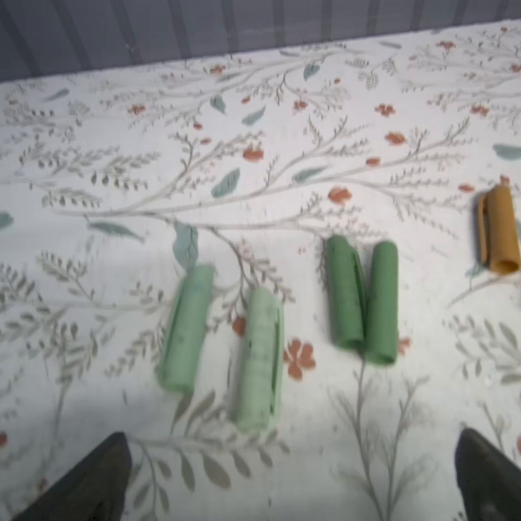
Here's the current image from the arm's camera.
How far do I need to slide sideways to line up with the green caps? Answer in a sentence.
With respect to the gripper tips, the lateral displacement of the green caps is 1.6 inches right.

What distance separates the green caps from the camera? Answer in a sentence.
Relative to the camera, the green caps sit at a depth of 5.7 inches.

